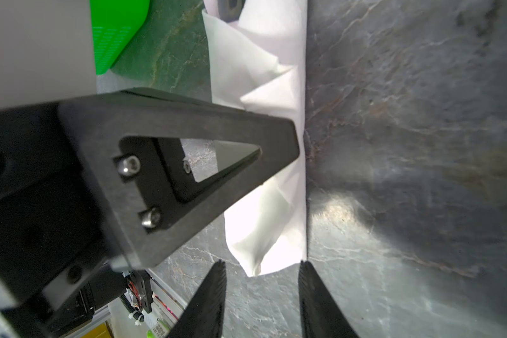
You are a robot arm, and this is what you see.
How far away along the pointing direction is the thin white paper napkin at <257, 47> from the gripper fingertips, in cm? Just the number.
4.6
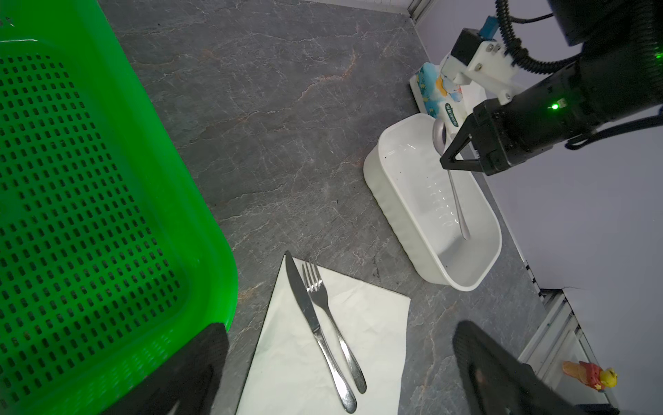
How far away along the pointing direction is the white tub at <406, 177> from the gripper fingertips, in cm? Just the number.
32.6
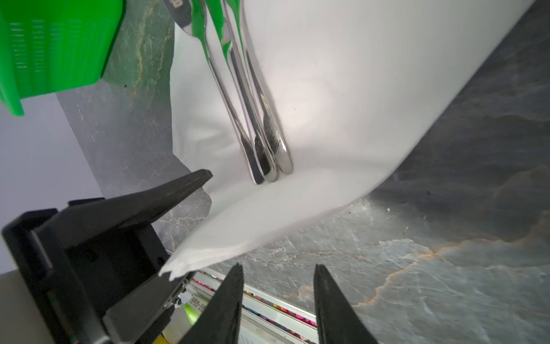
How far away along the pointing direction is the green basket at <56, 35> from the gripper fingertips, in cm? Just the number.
15.3
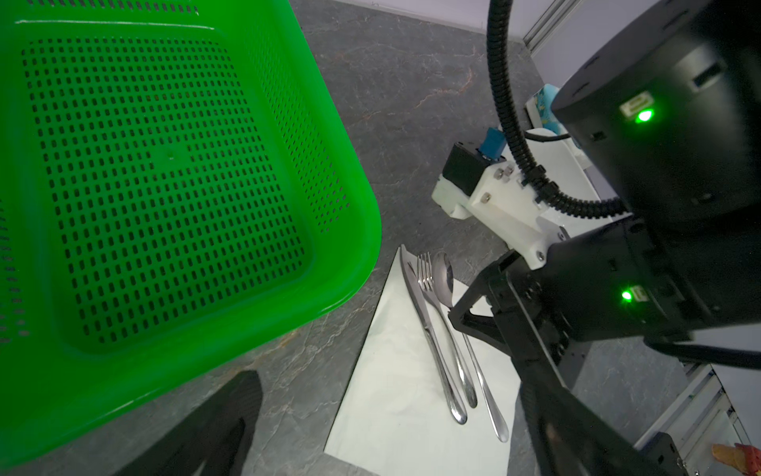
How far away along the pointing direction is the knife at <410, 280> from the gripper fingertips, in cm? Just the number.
19.7
